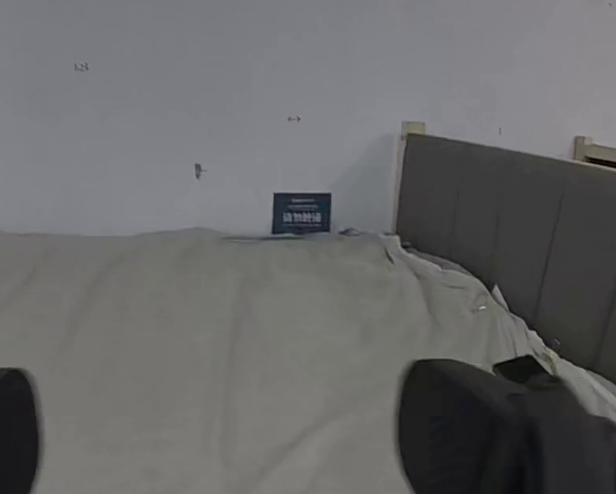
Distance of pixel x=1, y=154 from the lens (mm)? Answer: 1046 mm
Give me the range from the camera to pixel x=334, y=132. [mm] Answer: 1287 mm
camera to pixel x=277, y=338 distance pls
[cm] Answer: 71.2 cm
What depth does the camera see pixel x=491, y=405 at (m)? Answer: 0.083 m
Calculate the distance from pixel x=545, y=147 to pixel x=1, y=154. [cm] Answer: 182.5 cm
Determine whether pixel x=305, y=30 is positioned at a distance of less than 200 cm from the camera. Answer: yes
